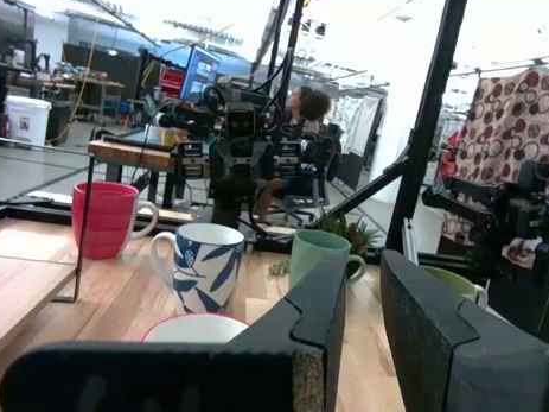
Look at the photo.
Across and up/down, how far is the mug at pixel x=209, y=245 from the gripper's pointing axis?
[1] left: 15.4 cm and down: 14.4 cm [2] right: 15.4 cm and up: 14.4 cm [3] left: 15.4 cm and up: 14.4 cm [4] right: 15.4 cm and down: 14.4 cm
[1] left: 15.4 cm and down: 14.4 cm
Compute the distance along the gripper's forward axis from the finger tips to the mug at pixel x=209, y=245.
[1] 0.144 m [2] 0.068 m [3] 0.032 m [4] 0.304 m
[4] 0.304 m
